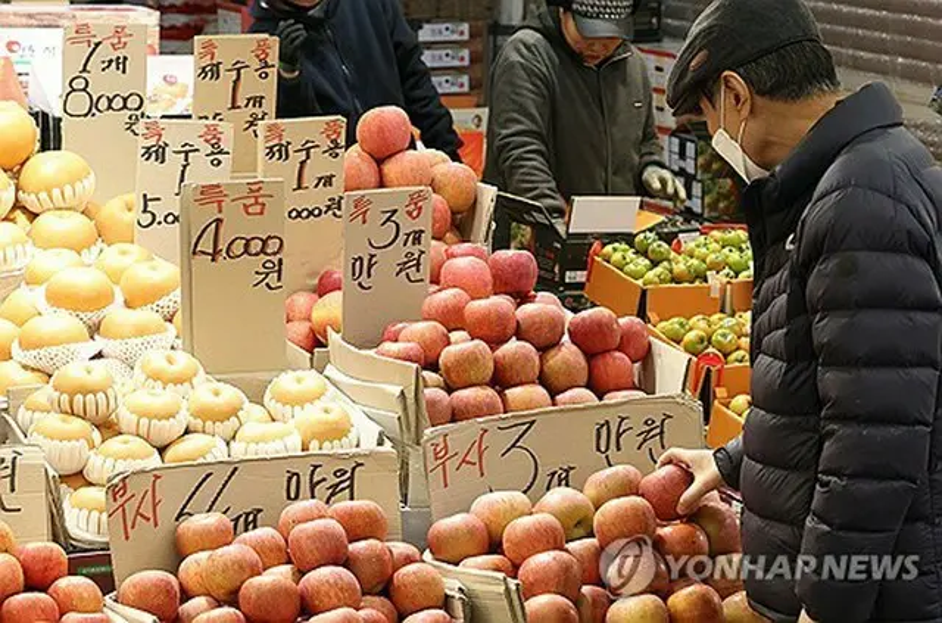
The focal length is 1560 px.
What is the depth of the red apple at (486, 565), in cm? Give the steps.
Endpoints: (459, 562), (515, 573)
Physical size: about 8.9 cm
Size in the image = sqrt((515 - 459)^2 + (573 - 562)^2) = 57 px
Depth = focal length * physical size / size in the image = 1560 * 8.9 / 57 = 243.6 cm
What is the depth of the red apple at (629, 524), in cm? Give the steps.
Endpoints: (593, 530), (656, 516)
Physical size: about 10.2 cm
Size in the image = sqrt((656 - 593)^2 + (530 - 516)^2) = 65 px
Depth = focal length * physical size / size in the image = 1560 * 10.2 / 65 = 244.8 cm
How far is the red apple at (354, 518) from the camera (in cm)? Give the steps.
Endpoints: (328, 514), (385, 515)
Physical size: about 8.7 cm
Size in the image = sqrt((385 - 328)^2 + (515 - 514)^2) = 57 px
Depth = focal length * physical size / size in the image = 1560 * 8.7 / 57 = 238.1 cm
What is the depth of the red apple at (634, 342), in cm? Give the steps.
Endpoints: (633, 316), (633, 362)
Physical size: about 8.8 cm
Size in the image = 362 - 316 = 46 px
Depth = focal length * physical size / size in the image = 1560 * 8.8 / 46 = 298.4 cm
